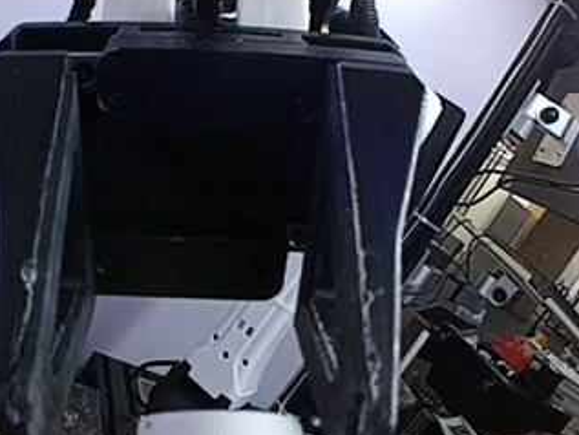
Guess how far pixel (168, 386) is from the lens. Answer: It's 53.2 cm away.
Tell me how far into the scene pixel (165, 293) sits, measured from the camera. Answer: Depth: 16.3 cm.
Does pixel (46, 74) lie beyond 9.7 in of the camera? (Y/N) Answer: N
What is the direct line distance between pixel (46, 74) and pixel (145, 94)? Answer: It comes to 2.3 cm.
